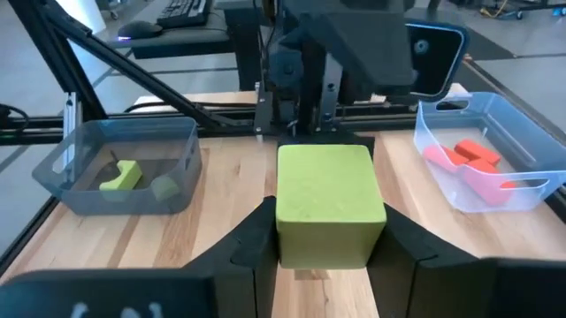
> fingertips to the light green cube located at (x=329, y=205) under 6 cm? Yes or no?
Yes
